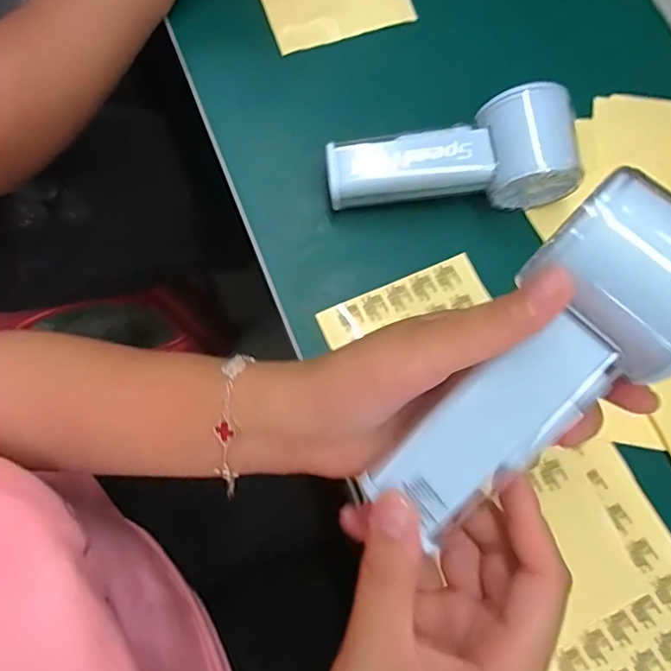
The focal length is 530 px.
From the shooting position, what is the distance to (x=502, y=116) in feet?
1.050

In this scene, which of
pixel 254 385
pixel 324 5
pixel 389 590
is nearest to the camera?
pixel 389 590

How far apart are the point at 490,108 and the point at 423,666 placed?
29.0 cm

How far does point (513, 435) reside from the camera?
0.644 ft

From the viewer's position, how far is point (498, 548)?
221mm

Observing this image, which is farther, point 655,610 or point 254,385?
point 655,610

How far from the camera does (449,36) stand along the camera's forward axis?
15.64 inches

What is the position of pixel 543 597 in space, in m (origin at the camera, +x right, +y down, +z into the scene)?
(0.072, 0.091, 0.193)

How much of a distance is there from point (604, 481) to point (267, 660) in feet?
0.863

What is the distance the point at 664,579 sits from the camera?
309 mm

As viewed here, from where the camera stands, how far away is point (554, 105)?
316mm

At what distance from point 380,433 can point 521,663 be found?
0.089m

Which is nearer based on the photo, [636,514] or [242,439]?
[242,439]

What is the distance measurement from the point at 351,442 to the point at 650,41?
38.7cm

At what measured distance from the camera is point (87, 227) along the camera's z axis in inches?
19.63

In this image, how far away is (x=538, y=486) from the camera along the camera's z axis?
1.032 ft

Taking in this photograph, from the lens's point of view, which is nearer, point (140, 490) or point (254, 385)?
point (254, 385)

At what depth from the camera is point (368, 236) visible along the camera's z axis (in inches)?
13.59

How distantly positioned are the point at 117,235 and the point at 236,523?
29.6 cm

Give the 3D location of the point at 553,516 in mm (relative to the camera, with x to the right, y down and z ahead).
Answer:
(123, 102, 313)

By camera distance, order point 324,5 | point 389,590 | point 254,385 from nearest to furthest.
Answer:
point 389,590 < point 254,385 < point 324,5

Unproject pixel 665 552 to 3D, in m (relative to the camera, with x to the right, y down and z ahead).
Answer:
(0.184, 0.121, 0.313)

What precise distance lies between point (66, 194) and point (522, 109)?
0.389 m
